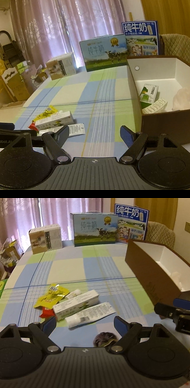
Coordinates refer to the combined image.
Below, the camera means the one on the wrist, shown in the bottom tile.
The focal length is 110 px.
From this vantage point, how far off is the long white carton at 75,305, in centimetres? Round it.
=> 26 cm
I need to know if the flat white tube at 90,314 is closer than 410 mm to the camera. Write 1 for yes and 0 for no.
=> 1
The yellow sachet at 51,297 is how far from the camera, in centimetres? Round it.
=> 30 cm
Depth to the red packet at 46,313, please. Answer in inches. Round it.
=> 10 in
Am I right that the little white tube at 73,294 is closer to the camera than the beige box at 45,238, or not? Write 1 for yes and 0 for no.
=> 1
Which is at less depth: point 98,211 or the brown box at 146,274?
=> The brown box at 146,274
